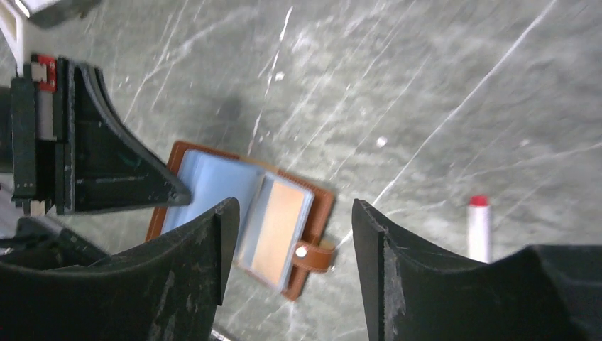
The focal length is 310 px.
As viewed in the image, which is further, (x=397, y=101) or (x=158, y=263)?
(x=397, y=101)

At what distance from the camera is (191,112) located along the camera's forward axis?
1.069 feet

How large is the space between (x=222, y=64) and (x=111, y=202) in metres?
0.17

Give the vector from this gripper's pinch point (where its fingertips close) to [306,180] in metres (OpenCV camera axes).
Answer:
(0.005, -0.008, 0.125)

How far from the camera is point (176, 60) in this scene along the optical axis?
0.33 metres

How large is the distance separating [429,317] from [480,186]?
7.54 inches

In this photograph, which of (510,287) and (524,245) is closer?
(510,287)

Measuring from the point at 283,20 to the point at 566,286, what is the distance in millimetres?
297

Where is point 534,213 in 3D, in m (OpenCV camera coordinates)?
(0.156, 0.030, 0.209)

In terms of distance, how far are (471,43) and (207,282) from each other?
235 millimetres

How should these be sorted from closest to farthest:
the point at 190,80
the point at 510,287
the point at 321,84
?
the point at 510,287
the point at 321,84
the point at 190,80

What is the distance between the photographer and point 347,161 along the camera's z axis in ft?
0.85

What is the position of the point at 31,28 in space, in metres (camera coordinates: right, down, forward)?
(-0.158, -0.080, 0.175)

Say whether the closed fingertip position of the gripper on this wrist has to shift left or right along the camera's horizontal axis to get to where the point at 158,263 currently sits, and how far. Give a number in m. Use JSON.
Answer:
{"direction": "left", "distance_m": 0.031}

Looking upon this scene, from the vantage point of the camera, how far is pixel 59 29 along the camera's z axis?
416mm

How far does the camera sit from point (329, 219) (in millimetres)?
266

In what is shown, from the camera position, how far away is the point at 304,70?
10.84 inches

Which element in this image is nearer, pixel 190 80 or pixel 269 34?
pixel 269 34

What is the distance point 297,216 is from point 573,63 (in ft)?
0.74

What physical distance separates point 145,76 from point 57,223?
250mm

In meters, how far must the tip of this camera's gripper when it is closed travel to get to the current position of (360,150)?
0.12

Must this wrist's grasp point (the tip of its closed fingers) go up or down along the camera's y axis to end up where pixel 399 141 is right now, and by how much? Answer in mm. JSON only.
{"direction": "up", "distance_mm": 41}

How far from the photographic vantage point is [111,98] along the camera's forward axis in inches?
14.75

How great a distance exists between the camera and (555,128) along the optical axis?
0.20 meters

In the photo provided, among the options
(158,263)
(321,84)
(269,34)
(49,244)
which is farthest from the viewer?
(49,244)

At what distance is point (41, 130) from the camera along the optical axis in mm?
184

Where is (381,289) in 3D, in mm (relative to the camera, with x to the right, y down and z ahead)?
(23, 37, 94)
